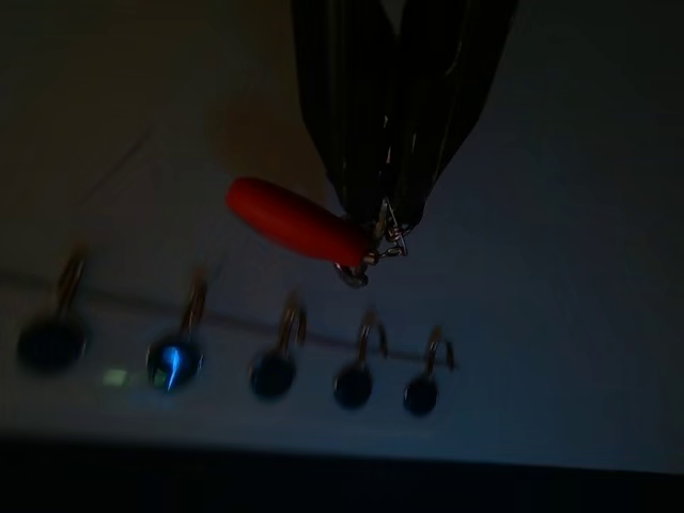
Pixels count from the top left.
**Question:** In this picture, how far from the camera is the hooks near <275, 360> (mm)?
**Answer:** approx. 168 mm

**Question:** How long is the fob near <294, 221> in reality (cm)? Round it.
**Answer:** approx. 4 cm

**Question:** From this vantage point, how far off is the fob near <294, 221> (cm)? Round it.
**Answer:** approx. 11 cm

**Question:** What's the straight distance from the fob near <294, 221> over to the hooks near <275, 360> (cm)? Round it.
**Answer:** approx. 8 cm

